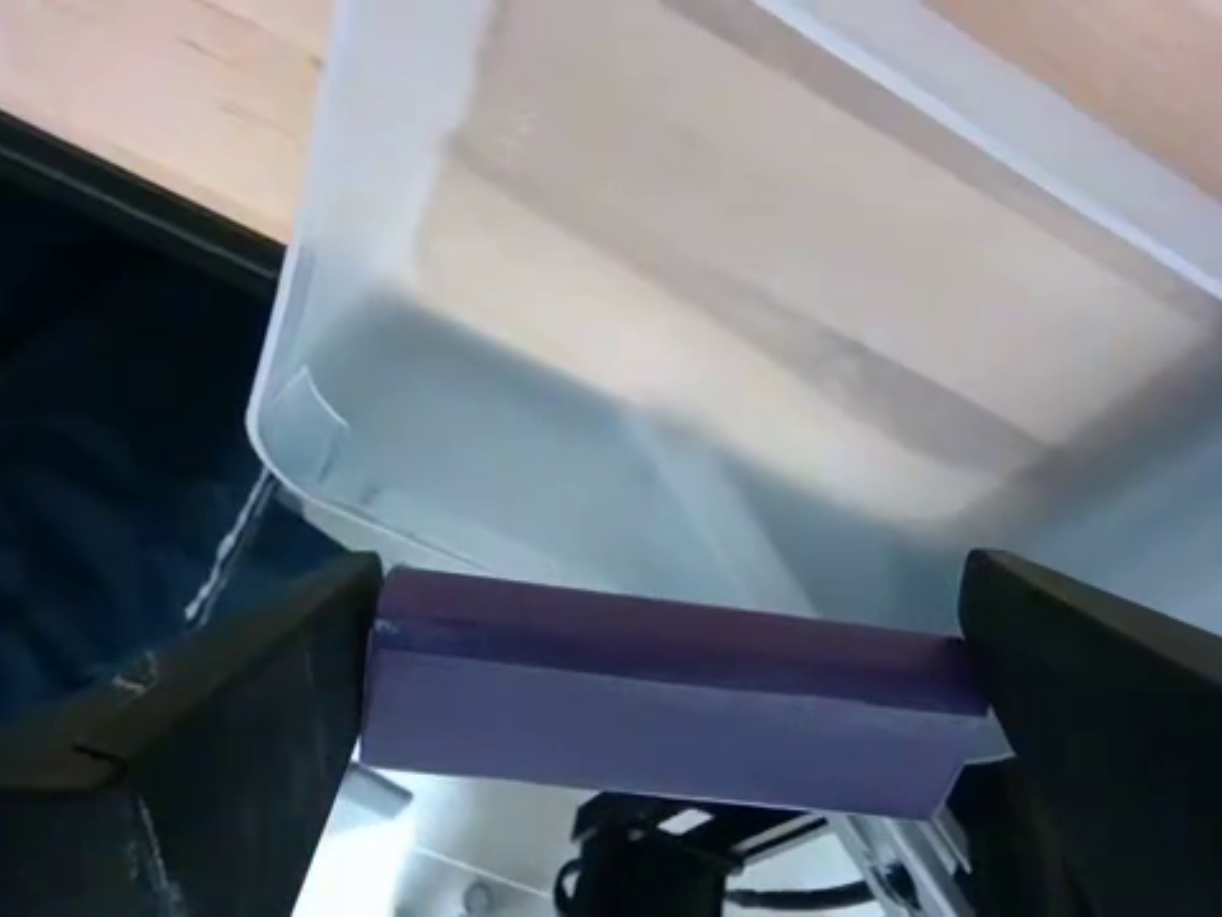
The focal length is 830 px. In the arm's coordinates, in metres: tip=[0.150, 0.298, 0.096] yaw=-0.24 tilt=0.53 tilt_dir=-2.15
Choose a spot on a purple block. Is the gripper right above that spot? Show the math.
Purple block: at (670, 689)
Going straight down, the gripper lands at: (695, 595)
Offset right in the picture ≈ -0.001 m
Offset up in the picture ≈ 0.003 m
Picture right, in the arm's axes = (cos(yaw), sin(yaw)) = (cos(-0.24), sin(-0.24)) = (0.971, -0.238)
Picture up, in the arm's axes = (-sin(yaw), cos(yaw)) = (0.238, 0.971)
Move = offset right · picture right + offset up · picture up = -0.001 · (0.971, -0.238) + 0.003 · (0.238, 0.971) = (0.000, 0.003) m
Goal = tip + move = (0.150, 0.298) + (0.000, 0.003) = (0.150, 0.301) m
Distance to move = √(0.000² + 0.003²) = 0.003 m
Lined up (within 0.02 m)? 0.003 < 0.02, so yes
